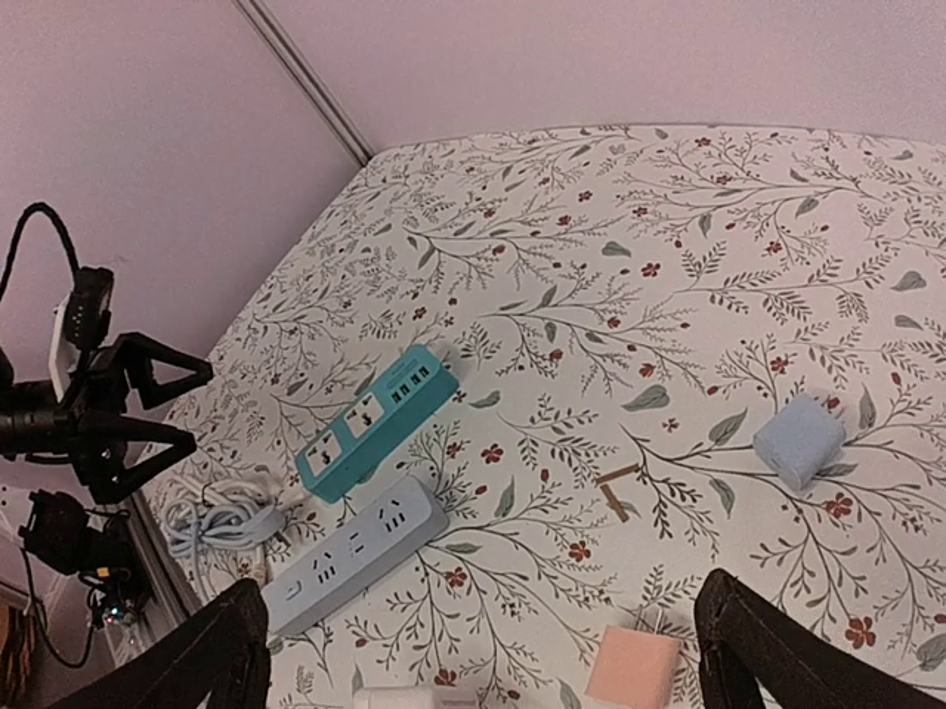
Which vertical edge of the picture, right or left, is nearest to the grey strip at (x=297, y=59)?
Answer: left
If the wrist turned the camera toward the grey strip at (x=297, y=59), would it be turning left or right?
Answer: left
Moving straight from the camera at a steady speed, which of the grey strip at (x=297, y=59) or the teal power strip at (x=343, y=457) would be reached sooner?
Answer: the teal power strip
